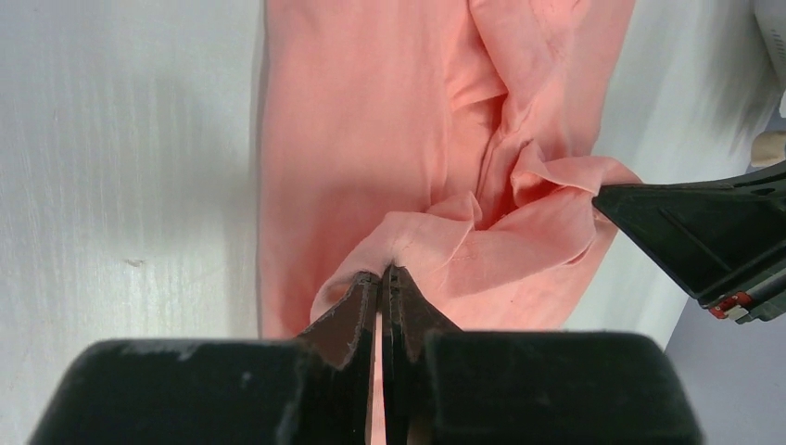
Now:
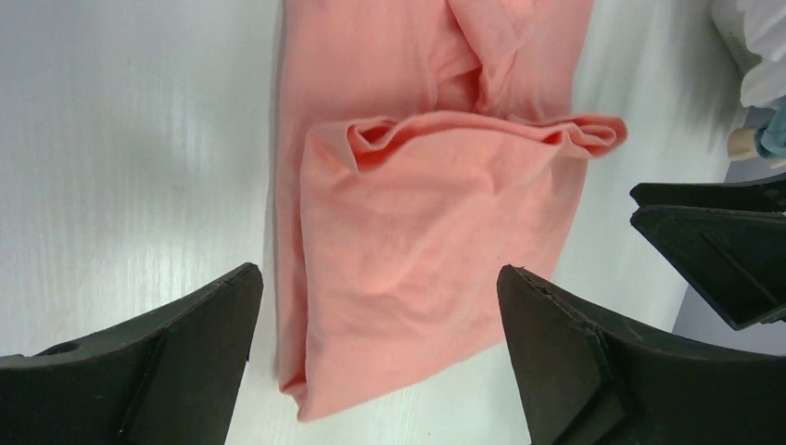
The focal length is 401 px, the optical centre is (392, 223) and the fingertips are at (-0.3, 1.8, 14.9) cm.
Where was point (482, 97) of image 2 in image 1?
[505, 126]
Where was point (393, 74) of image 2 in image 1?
[403, 107]
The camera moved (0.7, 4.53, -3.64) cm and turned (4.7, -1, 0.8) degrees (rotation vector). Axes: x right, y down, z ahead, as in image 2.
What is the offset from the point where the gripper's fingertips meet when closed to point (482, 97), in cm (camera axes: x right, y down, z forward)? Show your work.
Same point in image 1: (505, 126)
Lens distortion: small
Corrected for the turn = (505, 126) rotated by (-4.7, 1, -0.8) degrees = (510, 158)
Shift in y = 158 - 97 = 61 px
Pixels from centre = 158 - 223 = -65 px
Depth = (focal length · move down - pixels from centre · move ahead) / shift = (401 · 4.53 - (-65) · (-3.64)) / 61 = (1816.53 - 236.6) / 61 = 1579.93 / 61 = 25.9 cm
Right of the camera = (x - centre x) · depth / focal length = (482 - 392) · 25.9 / 401 = 5.8 cm
Down from the camera = (y - centre y) · depth / focal length = (97 - 223) · 25.9 / 401 = -8.1 cm
Offset = (right, down, depth) - fingertips = (5.8, -8.1, 25.9) - (-0.3, 1.8, 14.9) = (6.1, -9.9, 11.0) cm
Between the fingers? no
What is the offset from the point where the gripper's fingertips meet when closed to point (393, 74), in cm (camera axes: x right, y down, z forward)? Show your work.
Same point in image 1: (403, 107)
Lens distortion: small
Corrected for the turn = (403, 107) rotated by (-4.7, 1, -0.8) degrees = (408, 142)
Shift in y = 142 - 74 = 68 px
Pixels from centre = 142 - 223 = -81 px
Depth = (focal length · move down - pixels from centre · move ahead) / shift = (401 · 4.53 - (-81) · (-3.64)) / 68 = (1816.53 - 294.84) / 68 = 1521.69 / 68 = 22.4 cm
Right of the camera = (x - centre x) · depth / focal length = (393 - 392) · 22.4 / 401 = 0.1 cm
Down from the camera = (y - centre y) · depth / focal length = (74 - 223) · 22.4 / 401 = -8.3 cm
Offset = (right, down, depth) - fingertips = (0.1, -8.3, 22.4) - (-0.3, 1.8, 14.9) = (0.4, -10.1, 7.5) cm
Between the fingers? no
